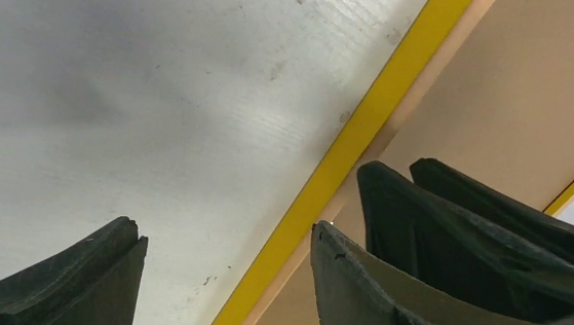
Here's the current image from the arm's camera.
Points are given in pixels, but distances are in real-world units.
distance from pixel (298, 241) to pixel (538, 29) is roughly 18.1 cm
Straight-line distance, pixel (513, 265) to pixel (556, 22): 18.2 cm.
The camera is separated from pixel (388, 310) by 7.6 cm.
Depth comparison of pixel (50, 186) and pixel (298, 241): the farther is pixel (298, 241).
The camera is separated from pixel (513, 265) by 15.6 cm.
